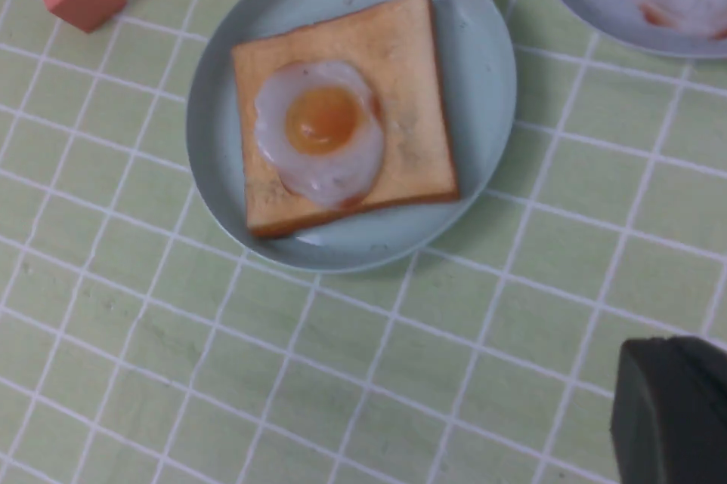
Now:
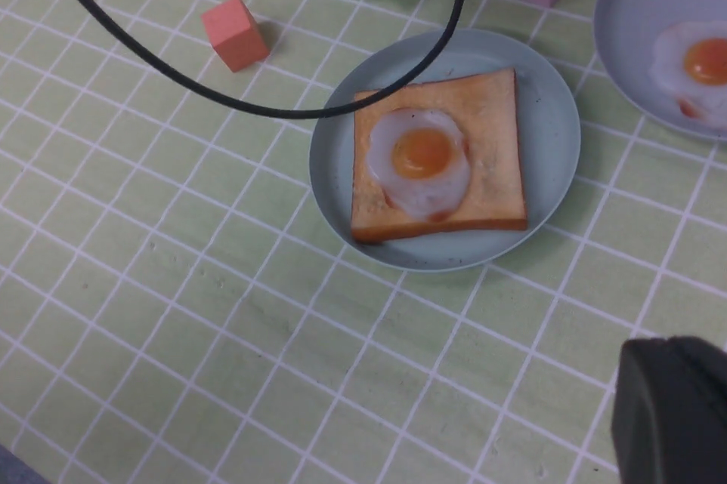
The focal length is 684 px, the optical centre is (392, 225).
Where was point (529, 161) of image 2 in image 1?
[455, 109]
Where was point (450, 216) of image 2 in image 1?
[365, 198]
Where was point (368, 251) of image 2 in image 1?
[274, 249]
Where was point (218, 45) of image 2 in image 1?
[56, 7]
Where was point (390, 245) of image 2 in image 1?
[300, 235]
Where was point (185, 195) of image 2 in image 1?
[54, 200]
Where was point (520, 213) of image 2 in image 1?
[449, 184]
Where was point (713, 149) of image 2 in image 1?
[687, 66]
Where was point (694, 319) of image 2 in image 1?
[671, 288]
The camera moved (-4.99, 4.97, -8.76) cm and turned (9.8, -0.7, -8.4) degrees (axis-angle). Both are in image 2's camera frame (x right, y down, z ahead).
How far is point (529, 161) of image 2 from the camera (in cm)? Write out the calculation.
Same point in image 1: (455, 109)
Lens distortion: small
With the camera's turn undone = (455, 109) rotated by (-9.8, 0.7, 8.4) degrees = (470, 237)
Parallax in y = 237 - 161 = 76 px
Pixels from centre = 237 - 225 = 12 px
Depth = (focal length * move down - pixels from centre * move ahead) / parallax = (684 * 4.97 - 12 * (-8.76)) / 76 = (3399.48 - (-105.12)) / 76 = 3504.6 / 76 = 46.1 cm
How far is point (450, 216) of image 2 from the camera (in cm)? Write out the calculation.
Same point in image 1: (365, 198)
Lens distortion: small
With the camera's turn undone = (365, 198) rotated by (-9.8, 0.7, 8.4) degrees = (369, 312)
Parallax in y = 312 - 216 = 96 px
Pixels from centre = 312 - 225 = 87 px
Depth = (focal length * move down - pixels from centre * move ahead) / parallax = (684 * 4.97 - 87 * (-8.76)) / 96 = (3399.48 - (-762.12)) / 96 = 4161.6 / 96 = 43.4 cm
